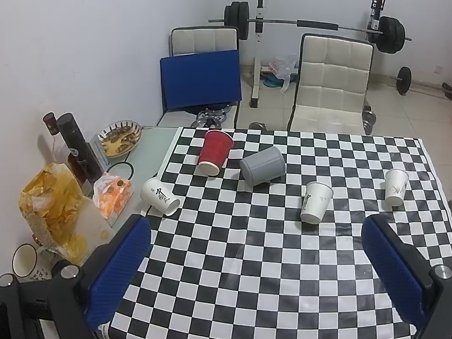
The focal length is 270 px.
Q: Tracing a straight line with your finger from the white cup at [160, 195] toward the grey cup at [262, 165], do you move left or right?
A: right
Q: To slide the white cup at [160, 195] away from the grey cup at [262, 165], which way should I push it, right or left, from the camera's view?
A: left
